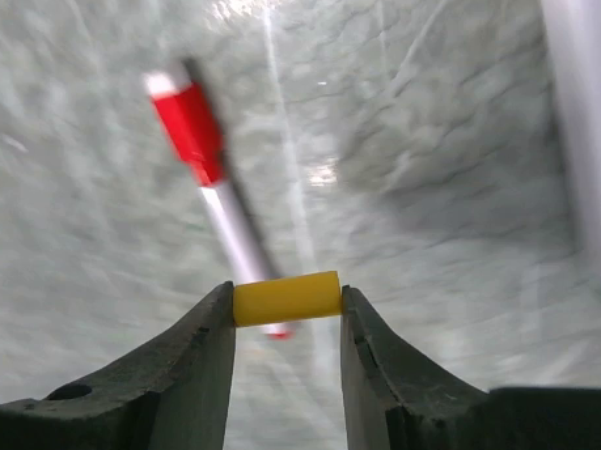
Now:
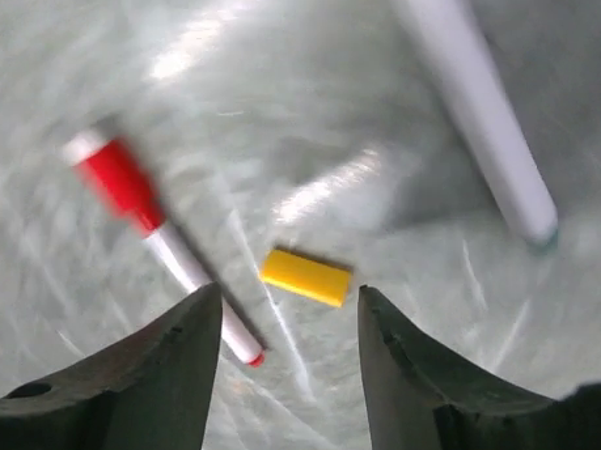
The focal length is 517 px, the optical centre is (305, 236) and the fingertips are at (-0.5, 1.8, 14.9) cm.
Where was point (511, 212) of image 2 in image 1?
[597, 254]
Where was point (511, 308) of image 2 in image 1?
[561, 346]
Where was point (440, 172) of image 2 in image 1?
[530, 195]
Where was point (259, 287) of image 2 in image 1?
[305, 263]
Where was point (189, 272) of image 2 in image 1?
[236, 232]
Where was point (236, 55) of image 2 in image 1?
[345, 24]
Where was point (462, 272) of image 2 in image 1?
[520, 299]
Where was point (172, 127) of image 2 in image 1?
[254, 83]
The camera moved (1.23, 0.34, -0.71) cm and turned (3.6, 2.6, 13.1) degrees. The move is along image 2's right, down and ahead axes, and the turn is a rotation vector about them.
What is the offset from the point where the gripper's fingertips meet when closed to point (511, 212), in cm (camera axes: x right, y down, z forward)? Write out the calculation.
Match in image 1: (597, 254)
Lens distortion: small
With the camera's turn undone = (597, 254) rotated by (-3.6, -2.6, -13.1) degrees = (567, 223)
Disparity in x = 567 - 511 = 56 px
Pixels from centre = 567 - 305 = 262 px
Depth = (focal length * move right - pixels from centre * move ahead) / disparity = (517 * 1.23 - 262 * (-0.71)) / 56 = (635.91 - (-186.02)) / 56 = 821.93 / 56 = 14.7 cm
Right of the camera = (x - centre x) * depth / focal length = (511 - 305) * 14.7 / 517 = 5.9 cm
Down from the camera = (y - centre y) * depth / focal length = (212 - 236) * 14.7 / 517 = -0.7 cm
Offset = (right, down, depth) - fingertips = (5.9, -0.7, 14.7) - (-0.5, 1.8, 14.9) = (6.4, -2.5, -0.2) cm
Between the fingers? no
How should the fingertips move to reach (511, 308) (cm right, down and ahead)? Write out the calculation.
Match in image 1: (561, 346)
Lens distortion: small
With the camera's turn undone = (561, 346) rotated by (-3.6, -2.6, -13.1) degrees = (557, 319)
Disparity in x = 557 - 511 = 46 px
Pixels from centre = 557 - 305 = 252 px
Depth = (focal length * move right - pixels from centre * move ahead) / disparity = (517 * 1.23 - 252 * (-0.71)) / 46 = (635.91 - (-178.92)) / 46 = 814.83 / 46 = 17.7 cm
Right of the camera = (x - centre x) * depth / focal length = (511 - 305) * 17.7 / 517 = 7.1 cm
Down from the camera = (y - centre y) * depth / focal length = (308 - 236) * 17.7 / 517 = 2.5 cm
Offset = (right, down, depth) - fingertips = (7.1, 2.5, 17.7) - (-0.5, 1.8, 14.9) = (7.6, 0.7, 2.8) cm
Between the fingers? no
